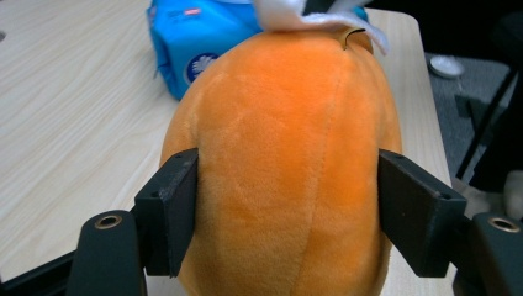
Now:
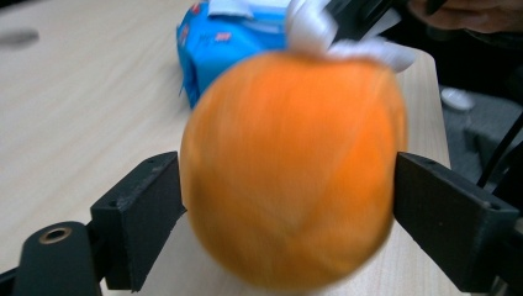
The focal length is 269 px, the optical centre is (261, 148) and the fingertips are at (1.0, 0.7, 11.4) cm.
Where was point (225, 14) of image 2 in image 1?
out of view
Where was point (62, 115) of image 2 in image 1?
[36, 111]
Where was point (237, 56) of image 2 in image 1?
[208, 31]
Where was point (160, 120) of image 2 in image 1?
[139, 107]
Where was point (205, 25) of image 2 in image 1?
[172, 2]
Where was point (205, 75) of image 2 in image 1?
[178, 56]
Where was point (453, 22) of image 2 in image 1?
out of view
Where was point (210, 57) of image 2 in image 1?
[181, 35]
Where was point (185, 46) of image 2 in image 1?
[154, 26]
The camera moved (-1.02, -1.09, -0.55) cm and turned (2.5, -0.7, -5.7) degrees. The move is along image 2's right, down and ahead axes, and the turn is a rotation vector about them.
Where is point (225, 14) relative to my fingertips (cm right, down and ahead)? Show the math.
In image 1: out of view, so can't triangulate
Depth ≈ 23.9 cm
Right of the camera = (x − centre x) × depth ÷ focal length = (225 − 261) × 23.9 ÷ 269 = -3.2 cm
Down from the camera = (y − centre y) × depth ÷ focal length = (14 − 148) × 23.9 ÷ 269 = -11.9 cm
From the fingertips = (right, down, depth) − fingertips = (-3.2, -11.9, 23.9) − (1.0, 0.7, 11.4) = (-4.2, -12.6, 12.5) cm
If I closed now, would that point be between the fingertips? no
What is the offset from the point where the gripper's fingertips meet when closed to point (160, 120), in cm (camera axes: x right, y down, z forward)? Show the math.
In image 1: (139, 107)
Lens distortion: small, but the parallax is too slight for a reliable depth
Depth ≈ 25.4 cm
Right of the camera = (x − centre x) × depth ÷ focal length = (160 − 261) × 25.4 ÷ 269 = -9.5 cm
Down from the camera = (y − centre y) × depth ÷ focal length = (120 − 148) × 25.4 ÷ 269 = -2.6 cm
From the fingertips = (right, down, depth) − fingertips = (-9.5, -2.6, 25.4) − (1.0, 0.7, 11.4) = (-10.5, -3.3, 14.0) cm
If I closed now, would that point be between the fingertips? no
